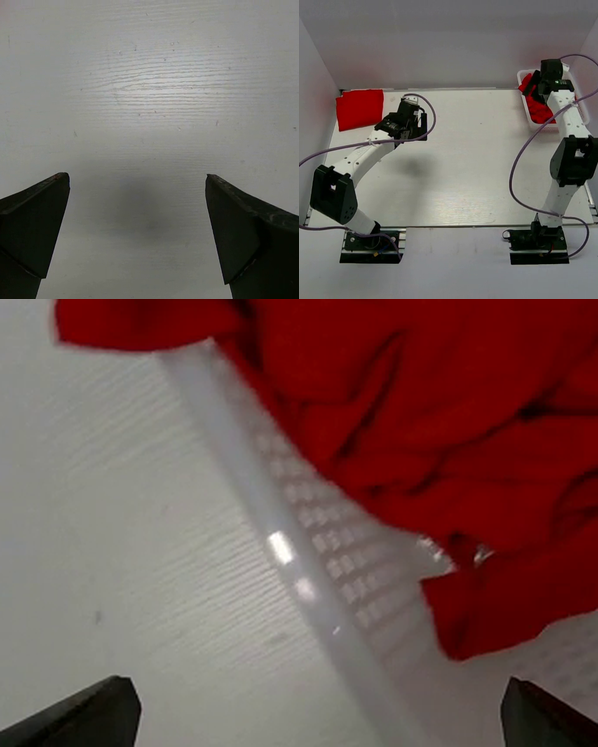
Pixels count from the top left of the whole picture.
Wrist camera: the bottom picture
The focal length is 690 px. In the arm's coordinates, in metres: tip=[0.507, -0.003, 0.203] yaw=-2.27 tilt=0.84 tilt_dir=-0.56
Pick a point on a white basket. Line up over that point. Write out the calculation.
White basket: at (347, 602)
Going straight down, the gripper lands at: (369, 656)
Error right in the picture: about -0.009 m
Error up in the picture: about 0.017 m
Picture right, in the arm's axes = (cos(yaw), sin(yaw)) = (cos(-2.27), sin(-2.27)) = (-0.644, -0.765)
Picture up, in the arm's axes = (-sin(yaw), cos(yaw)) = (0.765, -0.644)
Move = error right * picture right + error up * picture up = -0.009 * (-0.644, -0.765) + 0.017 * (0.765, -0.644) = (0.019, -0.004) m
New position = tip + move = (0.507, -0.003) + (0.019, -0.004) = (0.526, -0.007) m
Distance to move = sqrt(0.019^2 + (-0.004)^2) = 0.019 m
Lined up to begin with (within 0.02 m)? 0.019 < 0.02, so yes
